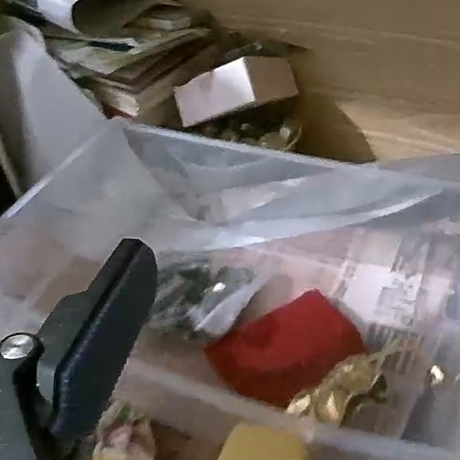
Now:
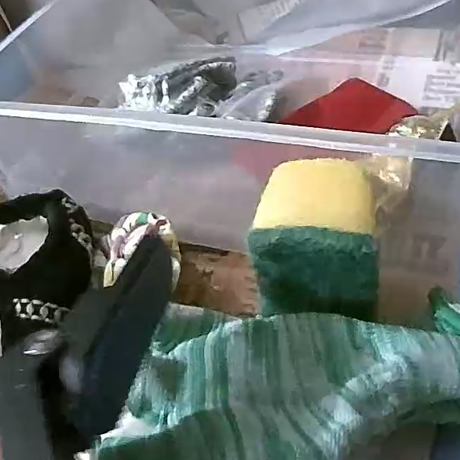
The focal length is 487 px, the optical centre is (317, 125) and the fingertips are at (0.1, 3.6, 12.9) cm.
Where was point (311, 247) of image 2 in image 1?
out of view
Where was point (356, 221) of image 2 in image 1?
out of view
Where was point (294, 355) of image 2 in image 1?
out of view
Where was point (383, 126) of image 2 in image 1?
[328, 362]
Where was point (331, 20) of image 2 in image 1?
[305, 212]
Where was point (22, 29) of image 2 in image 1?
[24, 201]
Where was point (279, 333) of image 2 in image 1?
out of view
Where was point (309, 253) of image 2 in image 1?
out of view
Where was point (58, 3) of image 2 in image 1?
[58, 173]
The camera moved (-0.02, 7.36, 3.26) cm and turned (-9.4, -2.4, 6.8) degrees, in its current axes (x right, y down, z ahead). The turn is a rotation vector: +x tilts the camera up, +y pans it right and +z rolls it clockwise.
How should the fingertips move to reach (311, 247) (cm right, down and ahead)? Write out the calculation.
Match in image 1: out of view, so can't triangulate
Depth ~ 11.2 cm
Right of the camera = (x - centre x) * depth / focal length = (311 - 317) * 11.2 / 487 = -0.1 cm
Down from the camera = (y - centre y) * depth / focal length = (247 - 125) * 11.2 / 487 = 2.8 cm
From the fingertips = (right, down, depth) - fingertips = (-0.1, 2.8, 11.2) - (0.1, 3.6, 12.9) = (-0.2, -0.8, -1.7) cm
Between the fingers? maybe
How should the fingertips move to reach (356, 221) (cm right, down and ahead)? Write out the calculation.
Match in image 1: out of view, so can't triangulate
Depth ~ 11.5 cm
Right of the camera = (x - centre x) * depth / focal length = (356 - 317) * 11.5 / 487 = 0.9 cm
Down from the camera = (y - centre y) * depth / focal length = (221 - 125) * 11.5 / 487 = 2.3 cm
From the fingertips = (right, down, depth) - fingertips = (0.9, 2.3, 11.5) - (0.1, 3.6, 12.9) = (0.8, -1.3, -1.4) cm
Between the fingers? maybe
